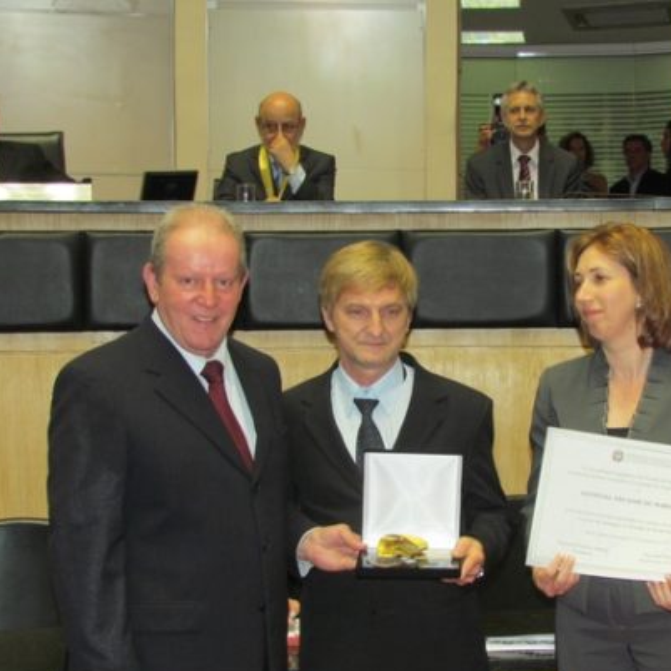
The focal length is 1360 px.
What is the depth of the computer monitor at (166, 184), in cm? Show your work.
Opposite edges: (141, 185), (197, 185)
Real span: about 23.1 cm
Span in the image = 197 - 141 = 56 px
Depth = focal length * real span / span in the image = 1360 * 23.1 / 56 = 561.0 cm
